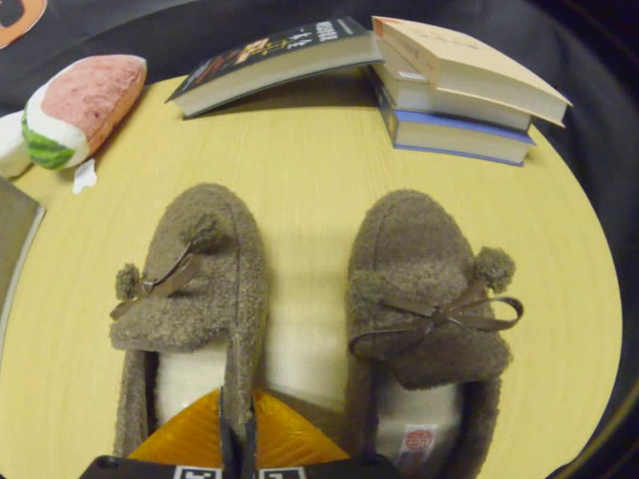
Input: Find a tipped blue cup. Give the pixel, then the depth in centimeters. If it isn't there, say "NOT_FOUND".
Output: NOT_FOUND
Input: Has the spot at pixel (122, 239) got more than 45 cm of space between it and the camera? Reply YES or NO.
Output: NO
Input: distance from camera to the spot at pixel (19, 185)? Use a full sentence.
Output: The distance between the lens and the spot at pixel (19, 185) is 30.0 cm.
